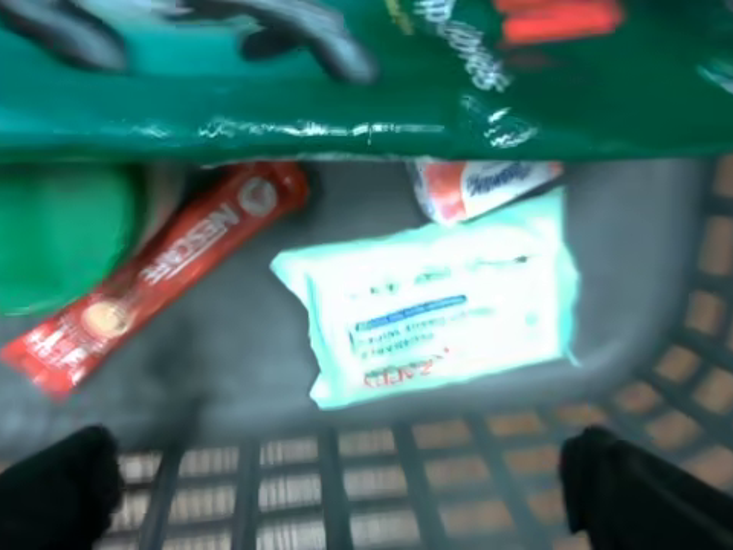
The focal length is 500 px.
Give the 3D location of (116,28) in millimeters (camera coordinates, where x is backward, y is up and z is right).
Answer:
(-107, 54, -55)

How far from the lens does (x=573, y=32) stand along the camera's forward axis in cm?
14.0

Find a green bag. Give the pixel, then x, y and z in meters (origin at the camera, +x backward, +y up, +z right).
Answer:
[315, 77], at (-0.105, 0.042, -0.011)

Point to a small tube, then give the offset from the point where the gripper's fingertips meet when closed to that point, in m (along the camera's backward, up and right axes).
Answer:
(478, 182), offset (-0.100, 0.070, 0.048)

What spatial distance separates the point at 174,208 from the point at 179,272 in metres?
0.027

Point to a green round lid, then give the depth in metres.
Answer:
[3, 229], 0.121 metres

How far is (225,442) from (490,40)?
0.199 metres

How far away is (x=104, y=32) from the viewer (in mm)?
105

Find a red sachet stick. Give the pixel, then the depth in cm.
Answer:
(156, 275), 20.2 cm

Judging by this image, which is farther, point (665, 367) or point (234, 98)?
point (665, 367)

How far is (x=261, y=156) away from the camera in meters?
0.096

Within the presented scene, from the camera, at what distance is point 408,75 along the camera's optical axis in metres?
0.110

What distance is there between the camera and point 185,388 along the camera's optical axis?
0.232m

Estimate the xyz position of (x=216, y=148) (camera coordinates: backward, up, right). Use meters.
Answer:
(-0.092, 0.024, -0.028)

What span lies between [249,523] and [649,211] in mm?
220

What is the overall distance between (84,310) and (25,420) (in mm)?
73

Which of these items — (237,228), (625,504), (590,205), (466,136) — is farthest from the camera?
(590,205)

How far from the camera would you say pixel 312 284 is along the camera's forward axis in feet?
0.652

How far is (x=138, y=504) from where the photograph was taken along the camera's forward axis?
7.87 inches

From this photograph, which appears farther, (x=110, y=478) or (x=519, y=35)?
(x=519, y=35)

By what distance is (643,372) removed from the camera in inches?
9.68

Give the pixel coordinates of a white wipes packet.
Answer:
(446,312)
